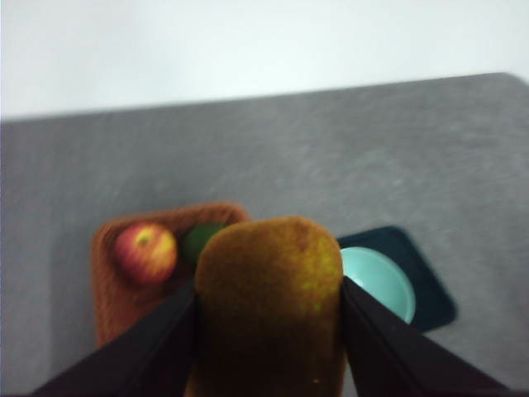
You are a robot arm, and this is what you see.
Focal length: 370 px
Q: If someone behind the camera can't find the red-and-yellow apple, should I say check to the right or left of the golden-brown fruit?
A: left
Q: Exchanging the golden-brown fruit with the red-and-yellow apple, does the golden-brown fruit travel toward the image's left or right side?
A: left
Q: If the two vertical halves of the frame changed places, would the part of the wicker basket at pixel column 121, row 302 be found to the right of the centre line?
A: yes
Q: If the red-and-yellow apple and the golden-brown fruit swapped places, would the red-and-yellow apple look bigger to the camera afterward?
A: yes
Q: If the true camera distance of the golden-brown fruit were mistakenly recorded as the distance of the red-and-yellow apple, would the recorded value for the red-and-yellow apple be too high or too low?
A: too low
